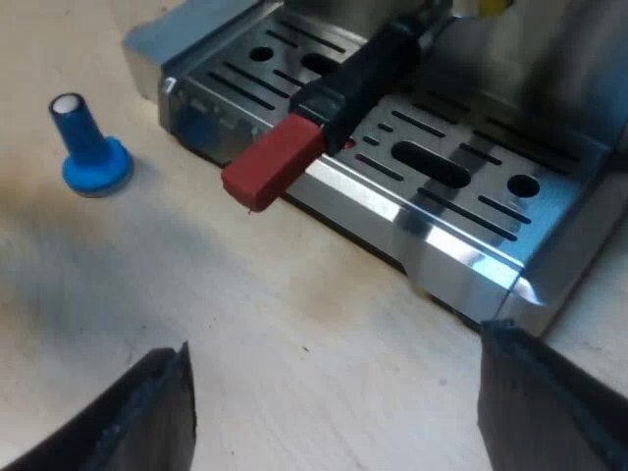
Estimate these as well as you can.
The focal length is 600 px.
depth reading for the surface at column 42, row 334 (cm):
38.7
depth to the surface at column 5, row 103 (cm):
52.4
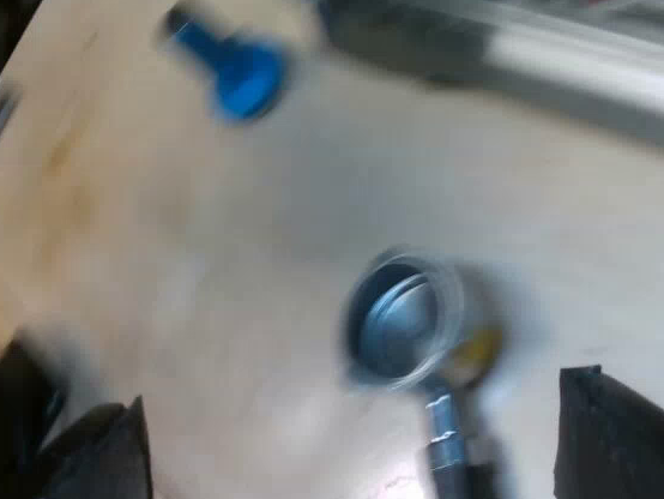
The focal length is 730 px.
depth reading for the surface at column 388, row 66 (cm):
37.0
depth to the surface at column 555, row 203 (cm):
32.7
